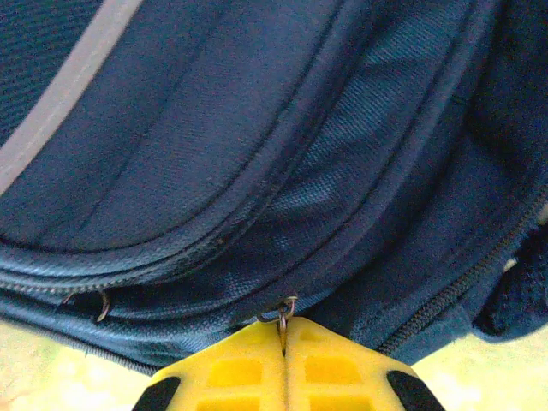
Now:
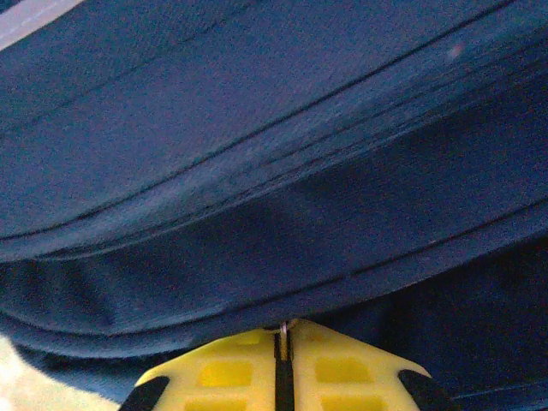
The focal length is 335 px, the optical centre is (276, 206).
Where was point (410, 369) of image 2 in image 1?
on the gripper
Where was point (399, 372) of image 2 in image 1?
on the gripper
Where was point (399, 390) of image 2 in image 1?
on the gripper
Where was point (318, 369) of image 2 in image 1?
on the gripper
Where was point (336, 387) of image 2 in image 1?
on the gripper
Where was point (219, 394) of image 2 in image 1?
on the gripper
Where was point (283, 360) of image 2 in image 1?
on the gripper
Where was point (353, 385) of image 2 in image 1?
on the gripper
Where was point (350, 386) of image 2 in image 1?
on the gripper
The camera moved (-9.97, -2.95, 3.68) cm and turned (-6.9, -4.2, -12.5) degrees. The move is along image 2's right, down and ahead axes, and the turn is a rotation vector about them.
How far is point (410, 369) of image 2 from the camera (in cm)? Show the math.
Same point in image 1: it moves with the camera, so can't triangulate
Depth ≈ 6.3 cm
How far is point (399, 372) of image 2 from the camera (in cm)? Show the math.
Same point in image 1: it moves with the camera, so can't triangulate
Depth ≈ 6.2 cm
